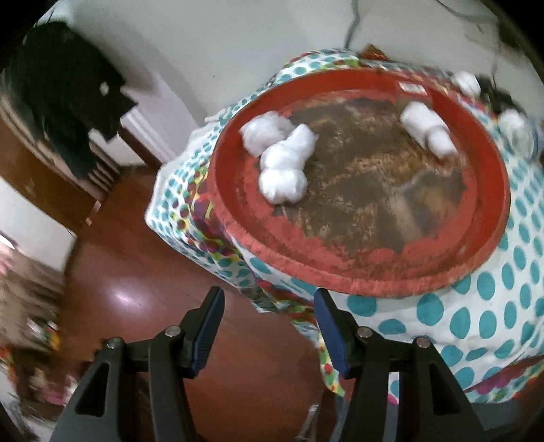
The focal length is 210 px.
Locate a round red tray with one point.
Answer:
(490, 218)

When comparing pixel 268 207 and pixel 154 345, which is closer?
pixel 154 345

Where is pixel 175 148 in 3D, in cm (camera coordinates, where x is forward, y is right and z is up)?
(111.3, -57.1, 52.6)

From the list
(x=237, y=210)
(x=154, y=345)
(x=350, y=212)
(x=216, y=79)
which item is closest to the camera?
(x=154, y=345)

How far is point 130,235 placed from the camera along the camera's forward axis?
1.293 meters

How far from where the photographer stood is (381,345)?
0.063m

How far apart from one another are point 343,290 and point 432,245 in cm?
9.4

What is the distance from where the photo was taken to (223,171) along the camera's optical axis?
0.688ft

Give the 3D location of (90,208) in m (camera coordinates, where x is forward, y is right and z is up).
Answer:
(1.795, -2.116, 0.304)

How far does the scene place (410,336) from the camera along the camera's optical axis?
0.383 ft

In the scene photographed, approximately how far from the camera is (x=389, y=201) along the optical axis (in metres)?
0.159

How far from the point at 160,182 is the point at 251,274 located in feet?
1.269

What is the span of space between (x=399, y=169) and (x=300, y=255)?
0.130m

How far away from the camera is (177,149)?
3.639ft

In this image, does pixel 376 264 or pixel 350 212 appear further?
pixel 350 212

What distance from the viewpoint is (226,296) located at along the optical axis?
82.1 centimetres

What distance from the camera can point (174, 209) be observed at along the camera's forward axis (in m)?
0.438

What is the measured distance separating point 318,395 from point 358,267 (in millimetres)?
660
